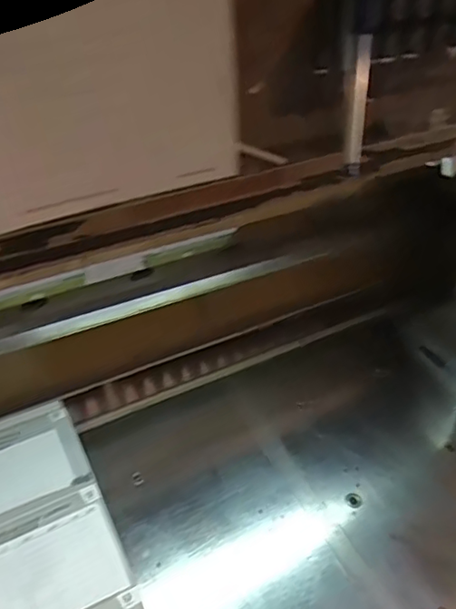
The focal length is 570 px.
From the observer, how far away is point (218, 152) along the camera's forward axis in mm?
303

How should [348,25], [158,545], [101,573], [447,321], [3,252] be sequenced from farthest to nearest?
1. [447,321]
2. [158,545]
3. [101,573]
4. [3,252]
5. [348,25]

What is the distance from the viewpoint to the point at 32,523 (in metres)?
0.517

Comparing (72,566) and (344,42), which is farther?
(72,566)

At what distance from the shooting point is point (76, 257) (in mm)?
457

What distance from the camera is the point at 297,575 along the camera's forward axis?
53.7 centimetres

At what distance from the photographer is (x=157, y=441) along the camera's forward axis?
648 millimetres

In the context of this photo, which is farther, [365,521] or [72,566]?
[365,521]

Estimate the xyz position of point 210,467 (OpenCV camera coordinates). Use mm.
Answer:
(-19, 180, 628)

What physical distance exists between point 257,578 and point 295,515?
0.075m

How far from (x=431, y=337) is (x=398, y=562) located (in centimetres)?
31.1

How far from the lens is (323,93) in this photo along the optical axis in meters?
0.329

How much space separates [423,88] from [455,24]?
40 millimetres

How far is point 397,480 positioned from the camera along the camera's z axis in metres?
0.608

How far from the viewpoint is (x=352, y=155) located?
13.70 inches

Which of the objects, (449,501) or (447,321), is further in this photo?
(447,321)

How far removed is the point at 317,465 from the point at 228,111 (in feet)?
1.471

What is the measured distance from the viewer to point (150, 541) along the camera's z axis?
561mm

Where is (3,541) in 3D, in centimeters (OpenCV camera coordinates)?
(-19.6, 20.7, 50.5)

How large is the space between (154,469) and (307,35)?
0.474m

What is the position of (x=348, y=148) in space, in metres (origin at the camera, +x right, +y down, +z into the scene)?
(0.073, -0.094, 0.345)

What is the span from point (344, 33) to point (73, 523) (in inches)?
17.57

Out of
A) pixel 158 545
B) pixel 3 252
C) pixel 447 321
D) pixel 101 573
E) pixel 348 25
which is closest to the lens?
pixel 348 25
